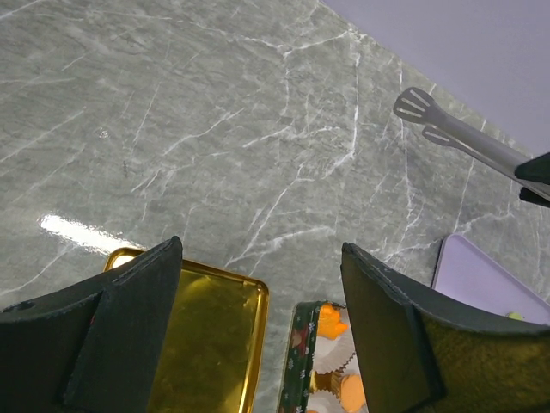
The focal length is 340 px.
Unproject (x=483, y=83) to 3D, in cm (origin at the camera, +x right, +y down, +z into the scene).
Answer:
(40.9, -24.3, 64.8)

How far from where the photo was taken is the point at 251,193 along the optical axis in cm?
42.3

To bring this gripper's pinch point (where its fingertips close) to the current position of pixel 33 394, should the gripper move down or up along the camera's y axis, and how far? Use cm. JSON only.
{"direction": "down", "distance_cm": 1.8}

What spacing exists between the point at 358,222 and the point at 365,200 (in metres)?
0.038

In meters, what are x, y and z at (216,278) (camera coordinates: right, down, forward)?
(-0.064, 0.077, 0.372)

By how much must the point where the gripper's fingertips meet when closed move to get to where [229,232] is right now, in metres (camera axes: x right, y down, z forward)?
(-0.046, 0.011, 0.248)

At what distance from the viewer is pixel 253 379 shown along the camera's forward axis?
1.174ft

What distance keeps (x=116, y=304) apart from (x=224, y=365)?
11.73 inches

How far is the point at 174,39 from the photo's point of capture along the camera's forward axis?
17.15 inches

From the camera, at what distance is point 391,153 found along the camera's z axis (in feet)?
1.819

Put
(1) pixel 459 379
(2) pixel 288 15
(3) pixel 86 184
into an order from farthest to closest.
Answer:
(2) pixel 288 15 → (3) pixel 86 184 → (1) pixel 459 379

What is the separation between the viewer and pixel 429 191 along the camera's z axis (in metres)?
0.569

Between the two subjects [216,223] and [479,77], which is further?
[479,77]

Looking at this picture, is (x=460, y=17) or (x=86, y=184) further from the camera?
(x=460, y=17)

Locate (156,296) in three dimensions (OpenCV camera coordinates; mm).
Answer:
(-42, 31, 120)

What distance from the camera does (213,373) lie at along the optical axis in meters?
0.346

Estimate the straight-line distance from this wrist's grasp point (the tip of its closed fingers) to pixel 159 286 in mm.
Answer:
46

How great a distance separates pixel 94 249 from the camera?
1.088ft

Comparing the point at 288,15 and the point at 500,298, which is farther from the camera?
the point at 500,298

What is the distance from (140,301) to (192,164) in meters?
0.310

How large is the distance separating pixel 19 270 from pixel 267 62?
39.9 centimetres

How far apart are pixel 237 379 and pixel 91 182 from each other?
25.6 centimetres

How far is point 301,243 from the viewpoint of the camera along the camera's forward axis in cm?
43.5

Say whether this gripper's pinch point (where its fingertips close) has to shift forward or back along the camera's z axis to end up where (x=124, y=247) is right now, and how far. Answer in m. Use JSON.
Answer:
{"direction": "forward", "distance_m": 0.193}

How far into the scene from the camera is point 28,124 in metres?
0.336

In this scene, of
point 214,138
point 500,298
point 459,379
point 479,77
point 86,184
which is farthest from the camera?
point 479,77

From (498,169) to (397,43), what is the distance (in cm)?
37.4
